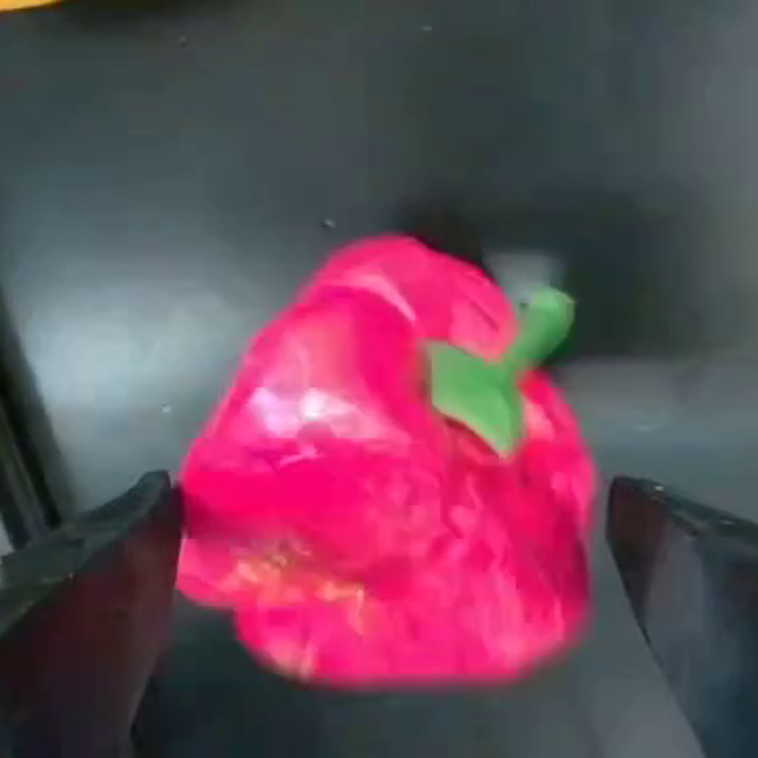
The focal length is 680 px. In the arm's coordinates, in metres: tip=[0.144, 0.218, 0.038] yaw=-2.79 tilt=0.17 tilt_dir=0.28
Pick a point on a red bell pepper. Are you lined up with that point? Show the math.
Red bell pepper: at (382, 472)
Spot straight below the gripper: (399, 503)
Gap right in the image ≈ -0.002 m
Gap up in the image ≈ 0.010 m
Image right, in the arm's axes = (cos(yaw), sin(yaw)) = (cos(-2.79), sin(-2.79)) = (-0.939, -0.344)
Image up, in the arm's axes = (-sin(yaw), cos(yaw)) = (0.344, -0.939)
Move = gap right * image right + gap up * image up = -0.002 * (-0.939, -0.344) + 0.010 * (0.344, -0.939) = (0.005, -0.009) m
Target = tip + move = (0.144, 0.218) + (0.005, -0.009) = (0.149, 0.209) m
Distance to move = sqrt(0.005^2 + (-0.009)^2) = 0.010 m
Lined up (within 0.02 m)? 0.010 < 0.02, so yes
